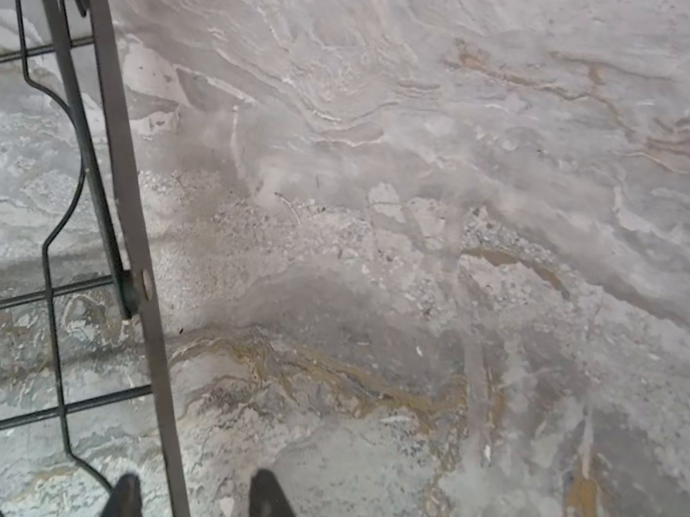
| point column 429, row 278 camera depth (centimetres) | 19.8 |
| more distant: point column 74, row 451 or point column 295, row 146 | point column 295, row 146 |
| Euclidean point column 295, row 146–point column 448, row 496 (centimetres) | 13.0 |
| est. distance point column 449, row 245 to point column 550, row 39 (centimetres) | 9.9 |
